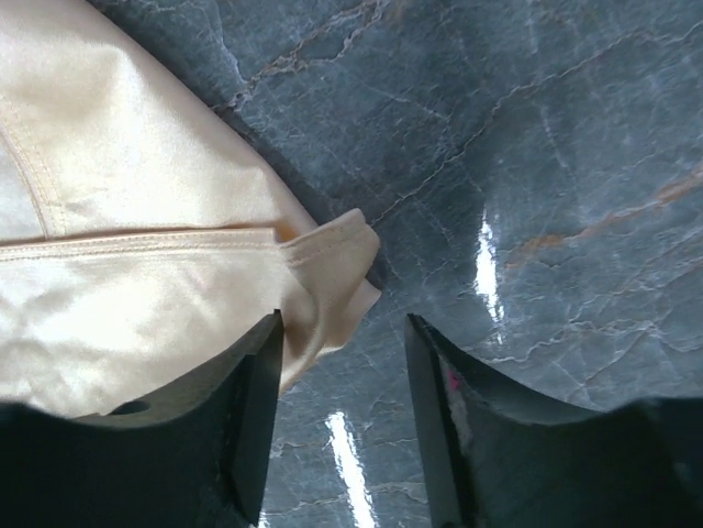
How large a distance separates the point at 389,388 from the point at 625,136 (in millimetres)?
130

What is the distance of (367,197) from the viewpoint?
0.518 feet

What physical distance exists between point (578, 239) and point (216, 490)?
0.454 feet

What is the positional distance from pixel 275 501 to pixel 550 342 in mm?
166

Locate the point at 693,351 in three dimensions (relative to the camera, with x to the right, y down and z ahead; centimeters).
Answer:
(13.0, 3.2, 16.0)

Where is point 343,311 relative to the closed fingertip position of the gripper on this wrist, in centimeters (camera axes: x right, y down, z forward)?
(0.0, -0.4, 0.8)

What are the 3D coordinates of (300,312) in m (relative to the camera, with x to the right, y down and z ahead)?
(-0.018, 0.018, 0.158)

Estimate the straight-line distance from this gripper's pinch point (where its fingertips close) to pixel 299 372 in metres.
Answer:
0.036

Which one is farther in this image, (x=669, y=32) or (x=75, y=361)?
(x=75, y=361)

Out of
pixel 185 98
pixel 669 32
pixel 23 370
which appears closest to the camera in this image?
pixel 669 32

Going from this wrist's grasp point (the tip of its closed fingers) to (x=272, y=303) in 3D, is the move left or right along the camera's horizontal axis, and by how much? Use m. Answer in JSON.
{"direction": "left", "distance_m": 0.028}

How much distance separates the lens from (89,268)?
0.621ft

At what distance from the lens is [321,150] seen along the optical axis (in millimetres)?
154

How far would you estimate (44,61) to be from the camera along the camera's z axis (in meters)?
0.148

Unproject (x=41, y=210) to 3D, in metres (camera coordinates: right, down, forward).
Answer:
(-0.132, -0.023, 0.182)

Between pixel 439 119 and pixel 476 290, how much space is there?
0.065m

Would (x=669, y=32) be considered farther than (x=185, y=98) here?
No

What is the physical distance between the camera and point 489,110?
14.0cm

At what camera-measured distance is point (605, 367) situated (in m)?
0.169

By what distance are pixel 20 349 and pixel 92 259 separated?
3.10 inches

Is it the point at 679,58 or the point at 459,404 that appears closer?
the point at 459,404

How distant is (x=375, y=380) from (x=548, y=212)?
0.099 meters

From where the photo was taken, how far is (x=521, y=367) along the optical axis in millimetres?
175

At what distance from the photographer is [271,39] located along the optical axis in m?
0.142

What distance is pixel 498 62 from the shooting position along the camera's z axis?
13.4 centimetres

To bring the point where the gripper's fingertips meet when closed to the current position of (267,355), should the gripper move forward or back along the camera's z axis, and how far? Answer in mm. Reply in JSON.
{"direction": "back", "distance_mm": 33}

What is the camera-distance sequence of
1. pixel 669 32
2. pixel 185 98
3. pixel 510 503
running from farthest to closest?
pixel 185 98 → pixel 669 32 → pixel 510 503
